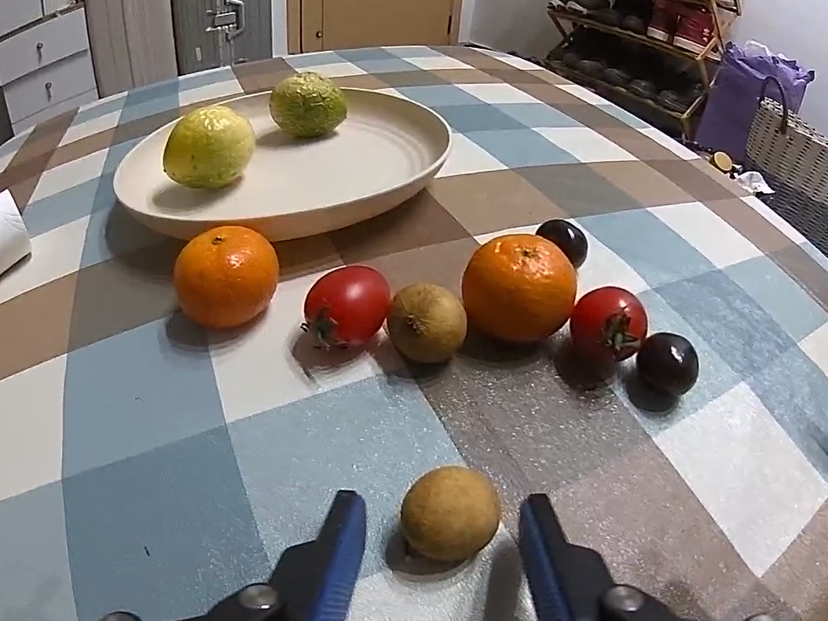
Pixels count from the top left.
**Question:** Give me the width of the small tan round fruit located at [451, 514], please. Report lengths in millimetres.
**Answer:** About 25 mm, judging by the image.

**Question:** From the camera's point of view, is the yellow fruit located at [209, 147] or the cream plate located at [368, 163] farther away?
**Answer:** My answer is the cream plate.

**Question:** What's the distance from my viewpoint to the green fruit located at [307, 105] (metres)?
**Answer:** 0.264 m, roughly.

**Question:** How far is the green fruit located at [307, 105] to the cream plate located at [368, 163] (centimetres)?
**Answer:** Around 6.0 cm.

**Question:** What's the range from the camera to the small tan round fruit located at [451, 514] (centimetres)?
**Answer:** Estimated at 11.6 cm.

